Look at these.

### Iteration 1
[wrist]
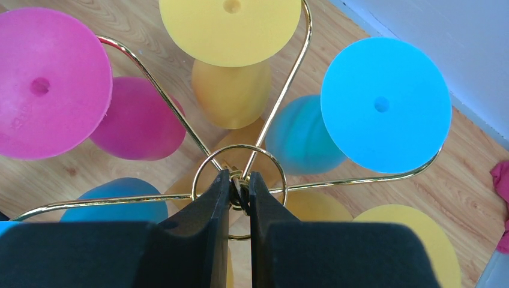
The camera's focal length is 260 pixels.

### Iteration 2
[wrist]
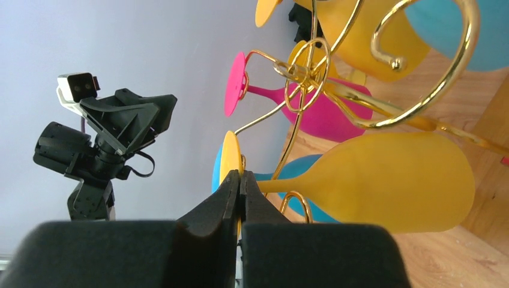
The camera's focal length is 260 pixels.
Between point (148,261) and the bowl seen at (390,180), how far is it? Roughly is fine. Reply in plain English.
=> Close to 0.15 m.
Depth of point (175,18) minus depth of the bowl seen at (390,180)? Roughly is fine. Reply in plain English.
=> 0.58 m, approximately.
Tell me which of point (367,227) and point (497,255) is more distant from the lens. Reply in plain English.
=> It's point (497,255).
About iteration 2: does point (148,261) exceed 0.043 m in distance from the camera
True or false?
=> False
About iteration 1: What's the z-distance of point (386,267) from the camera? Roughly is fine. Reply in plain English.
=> Its depth is about 0.03 m.
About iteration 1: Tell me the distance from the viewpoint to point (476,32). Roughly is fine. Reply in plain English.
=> About 0.45 m from the camera.
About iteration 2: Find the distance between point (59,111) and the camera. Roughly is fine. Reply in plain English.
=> I'd say 0.68 m.
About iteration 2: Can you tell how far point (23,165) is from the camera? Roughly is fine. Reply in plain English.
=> Roughly 0.68 m.
